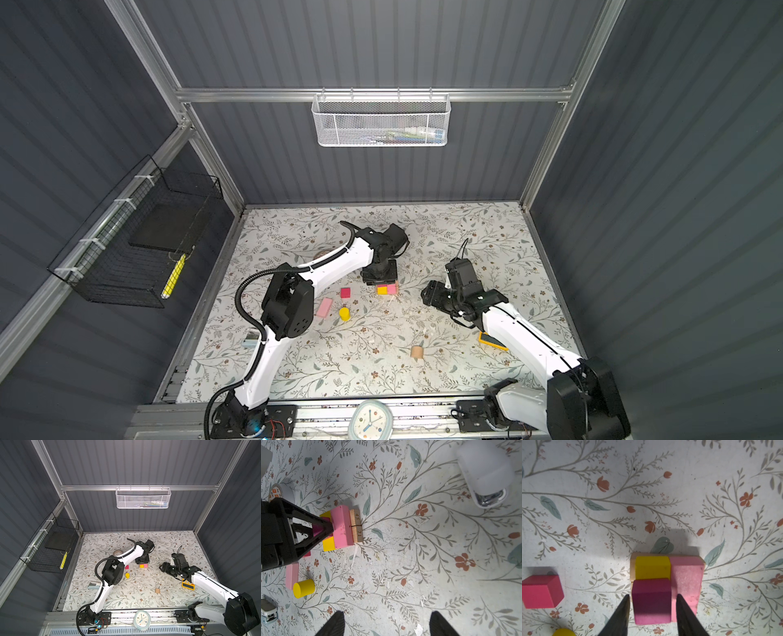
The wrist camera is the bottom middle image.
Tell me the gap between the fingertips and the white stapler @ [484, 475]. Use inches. Approx. 4.8 in
